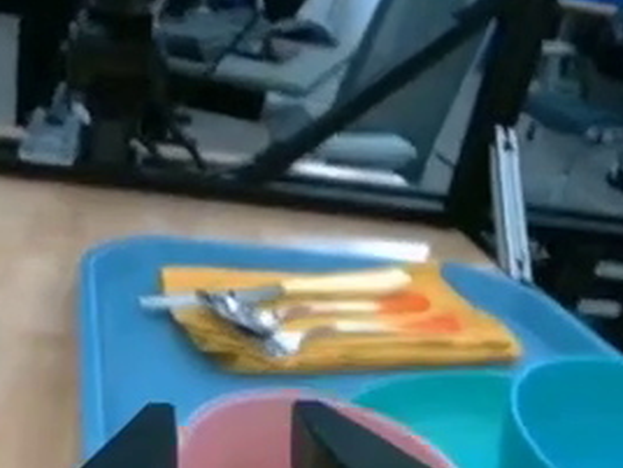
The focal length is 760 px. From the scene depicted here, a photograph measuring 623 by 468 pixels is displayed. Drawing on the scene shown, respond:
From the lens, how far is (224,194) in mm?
721

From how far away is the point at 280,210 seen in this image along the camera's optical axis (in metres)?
0.73

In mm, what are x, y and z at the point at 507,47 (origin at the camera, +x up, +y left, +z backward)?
(160, -164, -716)

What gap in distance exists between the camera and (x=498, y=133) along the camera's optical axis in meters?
0.73

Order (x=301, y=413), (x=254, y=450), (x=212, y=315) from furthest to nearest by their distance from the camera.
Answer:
(x=212, y=315), (x=254, y=450), (x=301, y=413)

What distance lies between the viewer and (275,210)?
0.72 m

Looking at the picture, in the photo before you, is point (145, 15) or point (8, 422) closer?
point (8, 422)

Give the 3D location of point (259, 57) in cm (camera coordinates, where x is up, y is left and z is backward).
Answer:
(24.7, 7.9, -108.8)

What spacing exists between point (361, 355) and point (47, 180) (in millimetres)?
370

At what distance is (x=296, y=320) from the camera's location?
0.49 meters

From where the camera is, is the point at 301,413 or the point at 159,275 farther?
the point at 159,275

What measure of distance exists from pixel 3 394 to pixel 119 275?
15.2 cm

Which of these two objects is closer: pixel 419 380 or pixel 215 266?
pixel 419 380

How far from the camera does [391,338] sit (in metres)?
0.49

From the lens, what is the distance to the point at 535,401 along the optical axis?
1.073ft

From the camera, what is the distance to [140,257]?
1.731 feet

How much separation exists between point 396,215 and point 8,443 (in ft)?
1.60

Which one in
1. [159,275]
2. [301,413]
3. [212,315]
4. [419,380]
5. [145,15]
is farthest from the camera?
[145,15]

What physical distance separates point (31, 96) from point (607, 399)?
0.95 metres

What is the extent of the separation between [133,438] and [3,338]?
366 millimetres

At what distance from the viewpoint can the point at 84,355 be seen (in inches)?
14.69

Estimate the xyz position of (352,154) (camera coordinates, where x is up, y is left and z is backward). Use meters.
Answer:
(0.138, -0.063, -1.393)

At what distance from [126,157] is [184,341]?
305 millimetres
